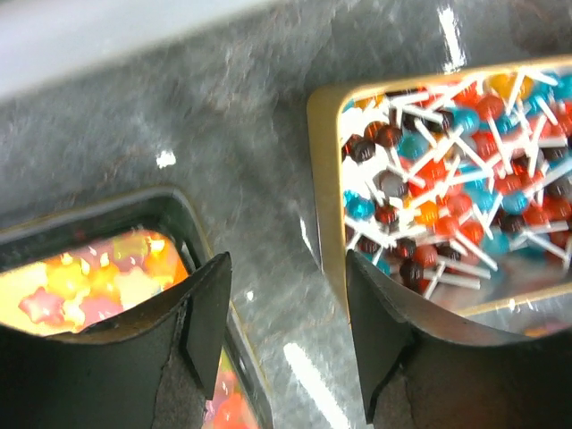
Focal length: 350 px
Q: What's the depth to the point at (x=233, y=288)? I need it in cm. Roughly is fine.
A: It's roughly 20 cm from the lens.
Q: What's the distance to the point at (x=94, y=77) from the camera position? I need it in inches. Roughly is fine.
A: Roughly 6 in from the viewpoint.
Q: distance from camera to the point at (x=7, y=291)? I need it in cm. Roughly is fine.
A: 17 cm, roughly.
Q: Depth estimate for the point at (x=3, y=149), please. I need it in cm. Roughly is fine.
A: I'd say 16 cm.
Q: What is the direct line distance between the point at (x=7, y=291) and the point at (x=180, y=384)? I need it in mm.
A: It comes to 145 mm.
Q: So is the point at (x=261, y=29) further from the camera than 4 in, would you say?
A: Yes
